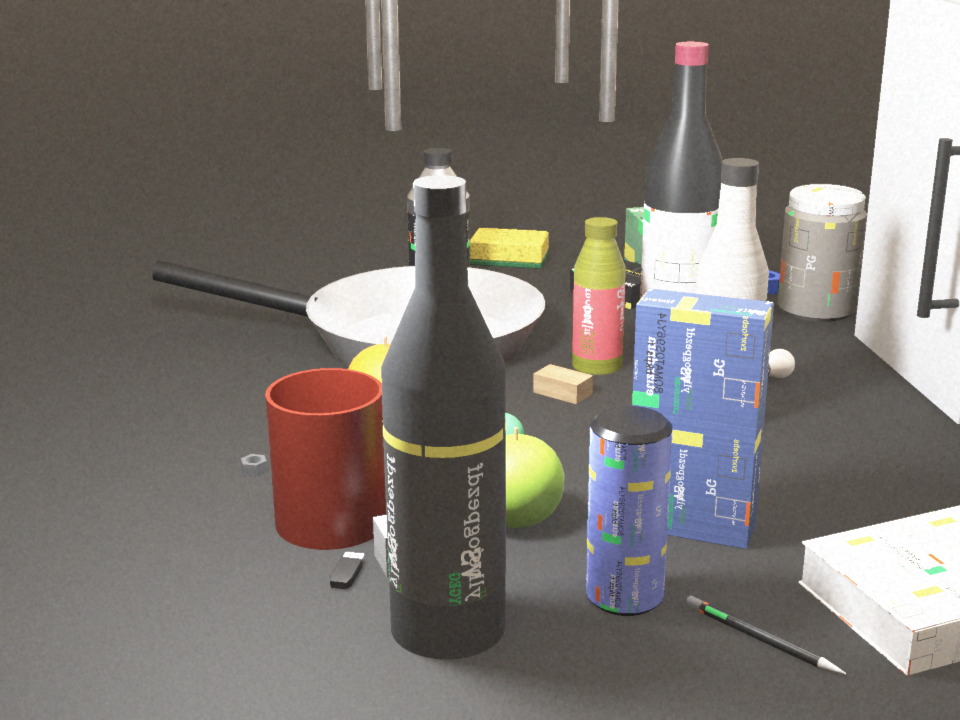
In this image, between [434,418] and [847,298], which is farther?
[847,298]

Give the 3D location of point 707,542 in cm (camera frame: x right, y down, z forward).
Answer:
(16.8, 13.4, 96.9)

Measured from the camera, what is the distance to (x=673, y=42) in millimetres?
3146

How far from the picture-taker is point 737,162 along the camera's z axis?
108.4 centimetres

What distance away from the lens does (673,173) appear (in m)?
1.226

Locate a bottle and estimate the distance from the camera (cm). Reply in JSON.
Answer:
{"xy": [599, 300], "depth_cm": 123.5}

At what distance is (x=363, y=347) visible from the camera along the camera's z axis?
4.042 ft

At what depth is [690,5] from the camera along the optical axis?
377.0cm

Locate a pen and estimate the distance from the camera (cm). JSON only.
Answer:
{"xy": [761, 634], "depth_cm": 84.8}

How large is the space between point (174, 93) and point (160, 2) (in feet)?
4.831

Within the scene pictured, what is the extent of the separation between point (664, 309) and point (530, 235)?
684mm

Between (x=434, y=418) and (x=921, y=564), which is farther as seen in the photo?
(x=921, y=564)

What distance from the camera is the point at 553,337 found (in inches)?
53.36

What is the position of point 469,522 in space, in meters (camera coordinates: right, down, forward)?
(-0.006, 0.099, 0.802)

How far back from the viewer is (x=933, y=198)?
109.3cm

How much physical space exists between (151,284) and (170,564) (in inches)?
25.23

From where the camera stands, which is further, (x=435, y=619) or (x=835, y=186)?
(x=835, y=186)

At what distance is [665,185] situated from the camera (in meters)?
1.234

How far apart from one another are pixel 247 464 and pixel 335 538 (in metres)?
0.145
